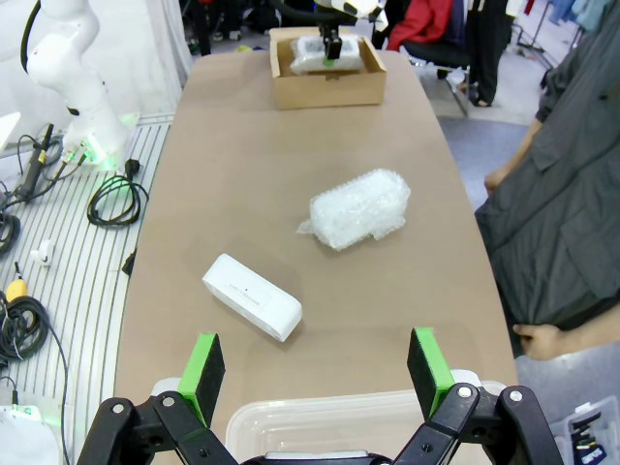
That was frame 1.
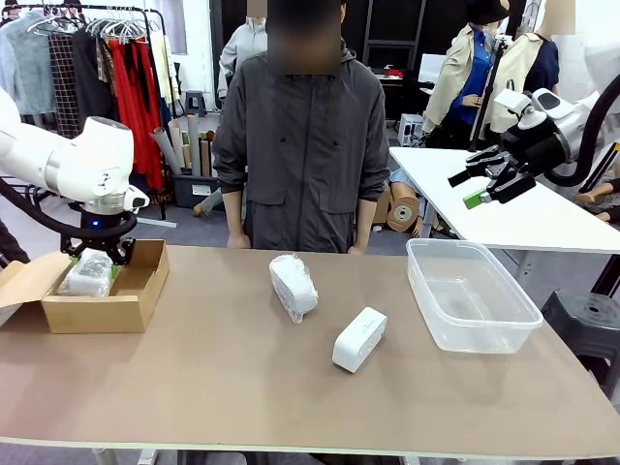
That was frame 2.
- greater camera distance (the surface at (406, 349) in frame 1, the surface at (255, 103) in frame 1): the surface at (255, 103) in frame 1
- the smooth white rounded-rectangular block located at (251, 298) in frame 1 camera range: 0.44 m
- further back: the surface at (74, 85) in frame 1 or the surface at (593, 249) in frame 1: the surface at (74, 85) in frame 1
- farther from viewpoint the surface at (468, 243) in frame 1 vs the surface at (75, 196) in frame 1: the surface at (75, 196) in frame 1
